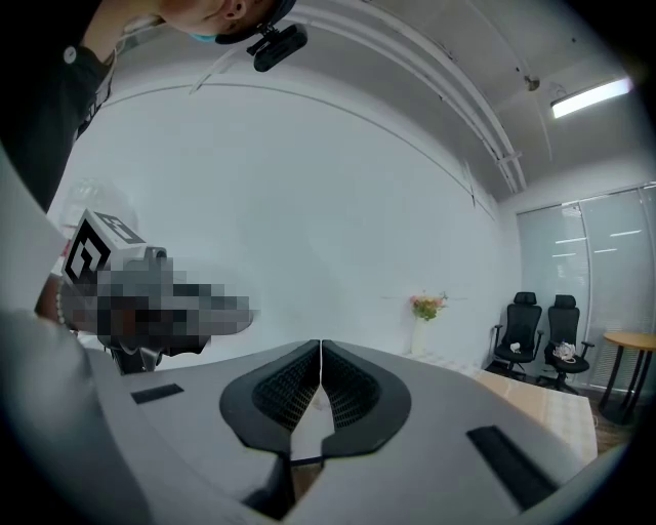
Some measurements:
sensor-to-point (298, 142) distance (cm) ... 62.6
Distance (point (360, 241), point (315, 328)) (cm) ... 42.5
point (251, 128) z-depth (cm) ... 55.0
